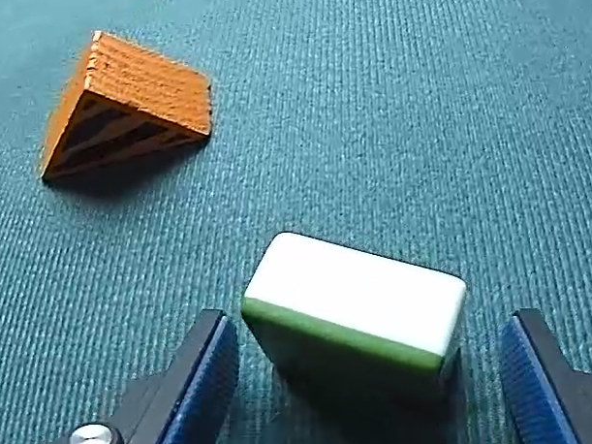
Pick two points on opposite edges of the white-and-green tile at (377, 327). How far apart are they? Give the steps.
Real size ≈ 4.1 cm
Edge pixels: (245, 293), (457, 349)
Size in pixels = √((457 - 245)² + (349 - 293)²) = 219 px
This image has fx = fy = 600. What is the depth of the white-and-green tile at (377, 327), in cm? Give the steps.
Depth = focal length · real size / size in pixels = 600 · 4.1 / 219 = 11.2 cm
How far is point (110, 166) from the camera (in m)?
0.174
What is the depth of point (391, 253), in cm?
14.7
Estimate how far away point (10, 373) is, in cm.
13.0
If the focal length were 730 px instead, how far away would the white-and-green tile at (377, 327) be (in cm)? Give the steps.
Depth = focal length · real size / size in pixels = 730 · 4.1 / 219 = 13.7 cm
